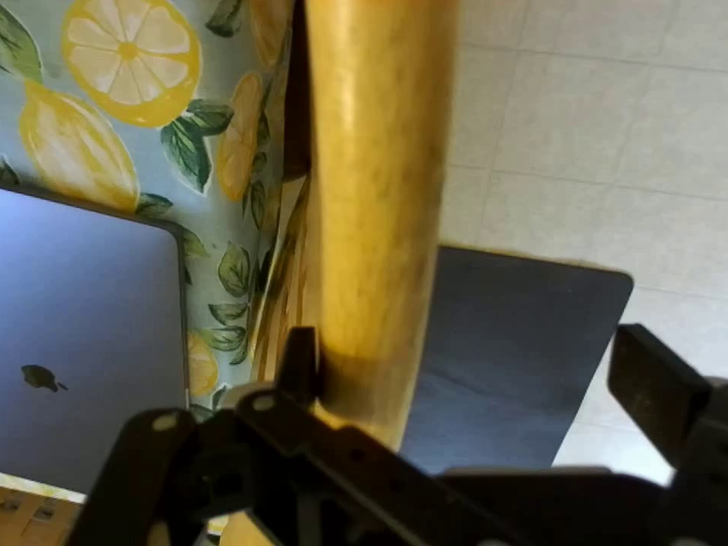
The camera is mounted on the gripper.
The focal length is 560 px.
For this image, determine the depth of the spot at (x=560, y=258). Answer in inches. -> It's 47.9 inches away.
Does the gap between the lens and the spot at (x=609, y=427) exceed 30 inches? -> Yes
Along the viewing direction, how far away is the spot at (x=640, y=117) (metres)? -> Roughly 1.013 metres.
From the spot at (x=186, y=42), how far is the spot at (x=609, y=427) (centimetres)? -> 151.9 centimetres
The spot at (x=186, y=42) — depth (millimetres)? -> Somewhere near 296 millimetres.
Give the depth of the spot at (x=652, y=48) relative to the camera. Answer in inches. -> 37.1 inches, roughly.
